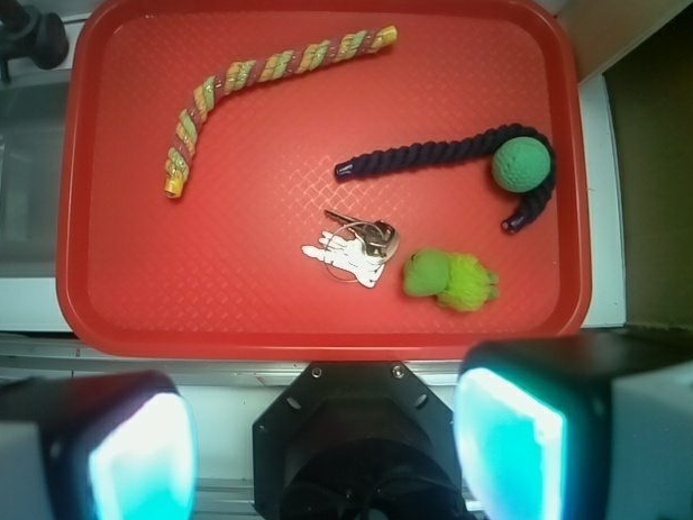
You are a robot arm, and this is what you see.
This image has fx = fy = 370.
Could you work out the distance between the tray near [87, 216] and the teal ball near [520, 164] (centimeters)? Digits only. 32.6
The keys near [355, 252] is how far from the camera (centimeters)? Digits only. 28.1
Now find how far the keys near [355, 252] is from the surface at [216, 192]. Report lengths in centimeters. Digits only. 11.7
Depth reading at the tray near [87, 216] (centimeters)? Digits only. 27.3
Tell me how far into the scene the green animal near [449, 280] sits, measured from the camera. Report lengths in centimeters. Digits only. 26.0
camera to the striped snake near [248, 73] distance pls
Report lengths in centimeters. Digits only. 27.3
